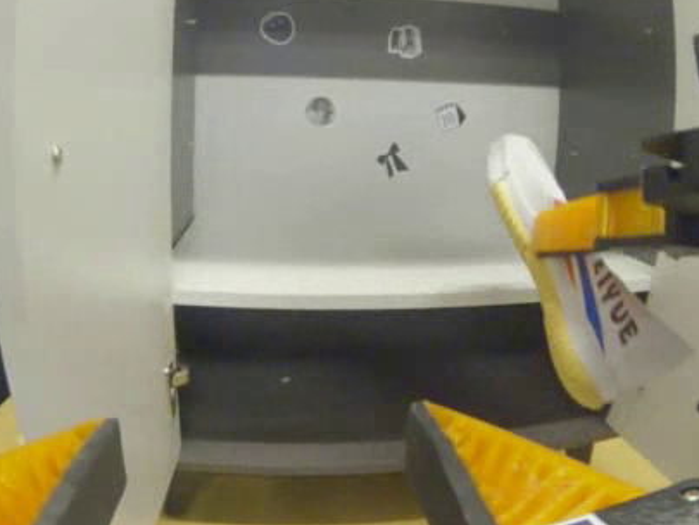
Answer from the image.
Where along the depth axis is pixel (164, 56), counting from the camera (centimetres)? Maybe 37.6 centimetres.
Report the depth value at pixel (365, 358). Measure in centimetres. Maybe 72.2 centimetres.
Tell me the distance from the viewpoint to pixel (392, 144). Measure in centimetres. That's 74.0 centimetres.
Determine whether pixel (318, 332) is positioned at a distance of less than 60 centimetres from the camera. No
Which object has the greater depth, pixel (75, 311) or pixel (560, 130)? Pixel (560, 130) is the farther one.
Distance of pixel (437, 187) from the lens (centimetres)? Maybe 77.1 centimetres.
